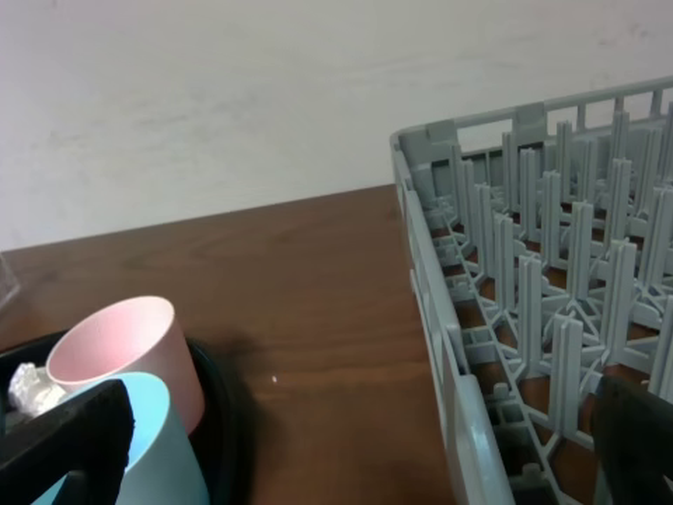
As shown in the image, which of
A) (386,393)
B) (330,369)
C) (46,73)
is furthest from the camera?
(46,73)

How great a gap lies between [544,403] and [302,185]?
1.422ft

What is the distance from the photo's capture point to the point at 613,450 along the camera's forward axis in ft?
0.276

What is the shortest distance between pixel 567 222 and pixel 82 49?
1.898 ft

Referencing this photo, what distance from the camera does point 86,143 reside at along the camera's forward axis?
615mm

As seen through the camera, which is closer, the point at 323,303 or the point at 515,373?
the point at 515,373

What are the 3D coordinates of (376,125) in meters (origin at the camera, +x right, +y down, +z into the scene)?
(0.051, -0.160, 0.571)

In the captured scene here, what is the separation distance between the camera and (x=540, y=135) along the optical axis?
0.450 metres

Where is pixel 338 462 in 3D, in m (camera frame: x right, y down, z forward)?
(0.002, 0.127, 0.275)

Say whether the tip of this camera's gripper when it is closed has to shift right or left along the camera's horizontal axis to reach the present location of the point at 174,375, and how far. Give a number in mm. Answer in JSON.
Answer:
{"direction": "left", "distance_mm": 107}

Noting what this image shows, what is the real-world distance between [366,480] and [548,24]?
0.506 meters

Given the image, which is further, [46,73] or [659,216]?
[46,73]

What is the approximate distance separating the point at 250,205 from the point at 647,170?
0.471 m

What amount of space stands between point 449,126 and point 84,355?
38.4 cm

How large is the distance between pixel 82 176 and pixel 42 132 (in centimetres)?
6.9

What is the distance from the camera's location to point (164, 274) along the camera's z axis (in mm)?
533

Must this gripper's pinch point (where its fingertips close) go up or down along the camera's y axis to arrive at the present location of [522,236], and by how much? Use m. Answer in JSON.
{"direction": "up", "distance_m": 0.049}

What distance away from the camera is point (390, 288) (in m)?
0.414

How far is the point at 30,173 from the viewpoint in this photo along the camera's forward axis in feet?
2.118

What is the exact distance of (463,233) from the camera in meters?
0.455

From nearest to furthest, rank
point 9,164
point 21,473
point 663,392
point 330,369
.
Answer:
point 21,473
point 663,392
point 330,369
point 9,164

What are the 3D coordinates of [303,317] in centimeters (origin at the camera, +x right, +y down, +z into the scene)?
(-2.8, 5.8, 40.5)

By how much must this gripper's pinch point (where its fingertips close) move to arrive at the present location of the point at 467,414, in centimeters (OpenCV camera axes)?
(4.3, 2.4, 6.8)

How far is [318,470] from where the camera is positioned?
273 mm

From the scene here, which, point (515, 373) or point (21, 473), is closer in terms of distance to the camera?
point (21, 473)

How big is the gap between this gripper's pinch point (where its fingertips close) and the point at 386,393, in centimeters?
22.8

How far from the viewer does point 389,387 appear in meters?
0.315
